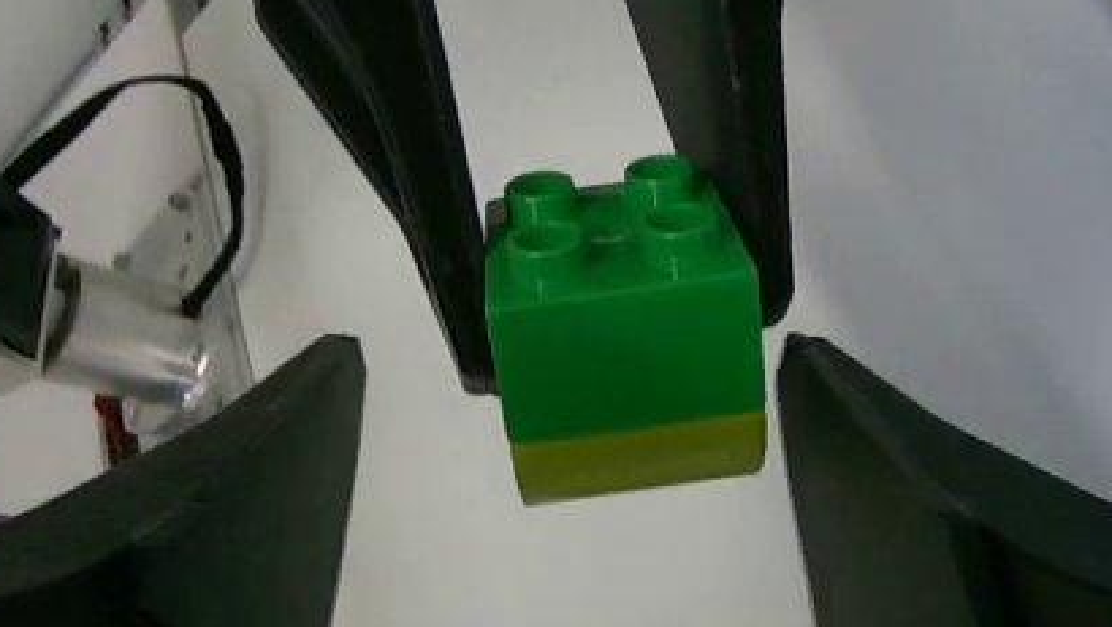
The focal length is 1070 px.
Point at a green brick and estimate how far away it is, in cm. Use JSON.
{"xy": [619, 289], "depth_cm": 12.2}
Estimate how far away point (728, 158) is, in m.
0.139
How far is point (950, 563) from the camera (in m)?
0.084
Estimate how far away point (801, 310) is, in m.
0.369
